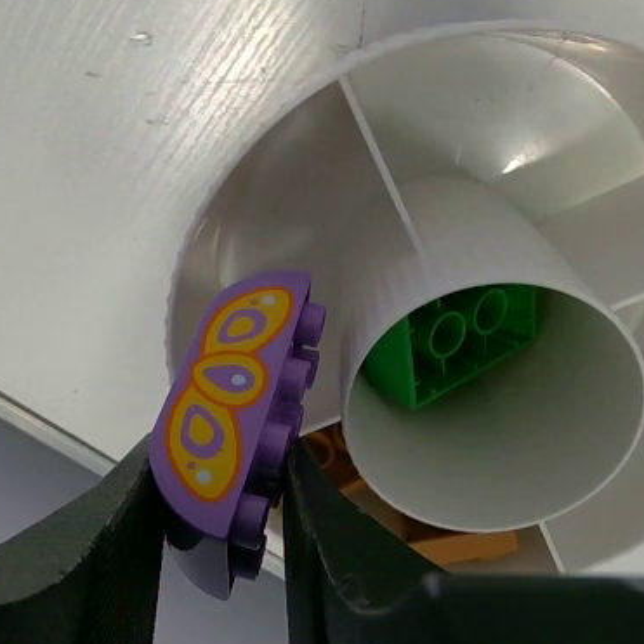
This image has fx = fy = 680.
How distant is the purple lego at (226,433) from the gripper fingertips? Report lengths in inches. A rough figure will do.
1 in
